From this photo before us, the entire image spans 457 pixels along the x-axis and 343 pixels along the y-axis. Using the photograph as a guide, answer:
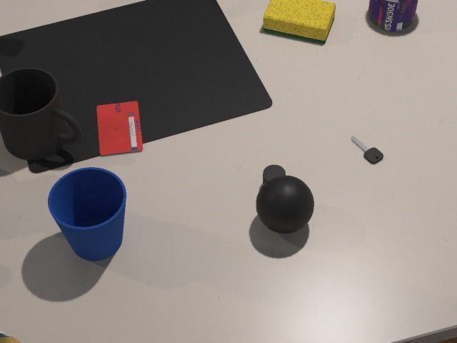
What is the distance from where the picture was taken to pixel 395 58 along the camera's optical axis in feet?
3.904

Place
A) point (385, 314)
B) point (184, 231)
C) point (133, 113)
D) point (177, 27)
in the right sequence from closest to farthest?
point (385, 314) → point (184, 231) → point (133, 113) → point (177, 27)

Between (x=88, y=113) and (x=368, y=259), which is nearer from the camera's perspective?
(x=368, y=259)

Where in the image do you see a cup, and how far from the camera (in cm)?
(90, 208), 100.8 cm

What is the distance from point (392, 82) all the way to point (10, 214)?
0.523 meters

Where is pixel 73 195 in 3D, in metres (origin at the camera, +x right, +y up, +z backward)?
(-0.176, -0.027, -0.985)

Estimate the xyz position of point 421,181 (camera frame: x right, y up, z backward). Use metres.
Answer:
(0.234, -0.013, -1.053)

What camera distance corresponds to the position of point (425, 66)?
3.870 feet

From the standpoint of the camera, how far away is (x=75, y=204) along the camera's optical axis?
3.261ft

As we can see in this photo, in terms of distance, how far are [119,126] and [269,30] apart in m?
0.265

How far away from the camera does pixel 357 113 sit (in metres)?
1.126

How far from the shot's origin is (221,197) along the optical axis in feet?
3.421

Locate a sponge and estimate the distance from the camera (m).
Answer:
(300, 19), 1.199 m

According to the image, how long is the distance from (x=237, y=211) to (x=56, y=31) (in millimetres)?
408

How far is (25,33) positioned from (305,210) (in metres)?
0.514

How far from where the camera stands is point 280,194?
0.963 metres

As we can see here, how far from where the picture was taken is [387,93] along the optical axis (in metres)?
1.147

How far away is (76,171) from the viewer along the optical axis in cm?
96.9

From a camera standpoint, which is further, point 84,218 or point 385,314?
point 84,218
